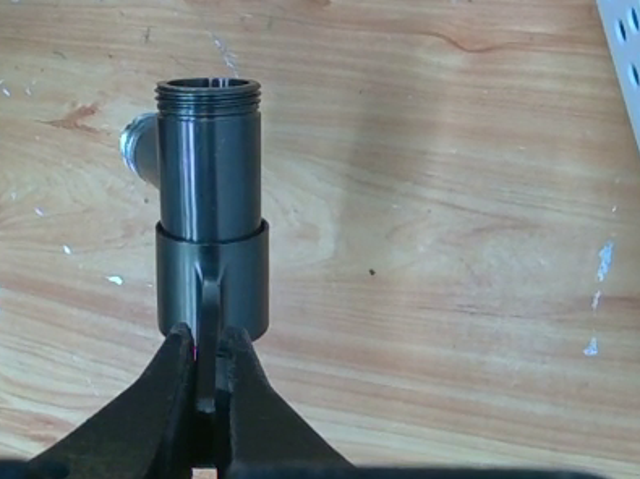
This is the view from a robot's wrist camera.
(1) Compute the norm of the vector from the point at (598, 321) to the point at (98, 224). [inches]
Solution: 7.9
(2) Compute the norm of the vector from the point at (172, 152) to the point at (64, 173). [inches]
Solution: 6.0
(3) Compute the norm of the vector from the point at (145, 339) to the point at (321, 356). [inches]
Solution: 3.0
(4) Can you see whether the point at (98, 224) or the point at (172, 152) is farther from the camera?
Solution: point at (98, 224)
